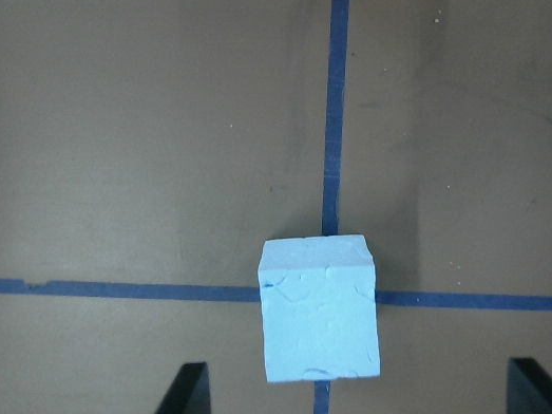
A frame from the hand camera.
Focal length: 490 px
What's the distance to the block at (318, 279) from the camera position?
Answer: Approx. 246 millimeters
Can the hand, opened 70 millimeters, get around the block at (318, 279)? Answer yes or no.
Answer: Yes
